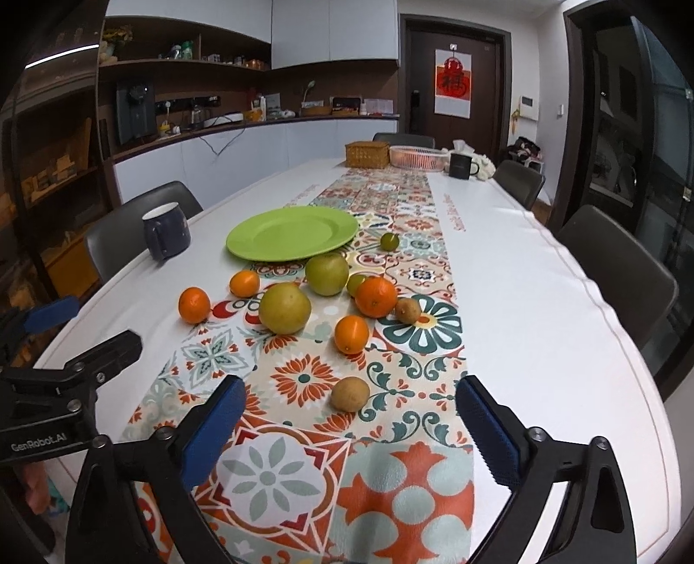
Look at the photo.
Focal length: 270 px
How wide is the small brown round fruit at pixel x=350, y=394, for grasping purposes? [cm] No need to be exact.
3
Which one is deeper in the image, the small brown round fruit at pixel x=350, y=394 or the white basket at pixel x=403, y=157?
white basket
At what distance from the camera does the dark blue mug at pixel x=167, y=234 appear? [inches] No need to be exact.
15
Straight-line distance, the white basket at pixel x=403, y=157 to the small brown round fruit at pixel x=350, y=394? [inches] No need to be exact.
40
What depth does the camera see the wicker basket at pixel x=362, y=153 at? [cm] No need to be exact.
93
